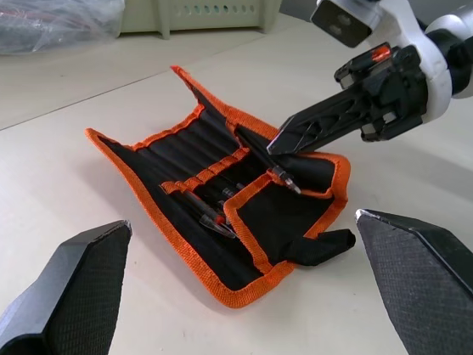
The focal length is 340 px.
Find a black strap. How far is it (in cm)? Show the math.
Location: (303, 251)
Edges: (317, 237), (323, 261)
Size in pixels = √((323 - 317)² + (261 - 237)²) = 25 px
Real size ≈ 1.7 cm
Depth = focal length × real size / size in pixels = 340 × 1.7 / 25 = 23.1 cm
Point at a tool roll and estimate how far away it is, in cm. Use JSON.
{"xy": [241, 228], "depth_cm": 22.8}
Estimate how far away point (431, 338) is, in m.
0.07
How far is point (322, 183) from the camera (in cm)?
24.4
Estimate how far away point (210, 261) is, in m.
0.20
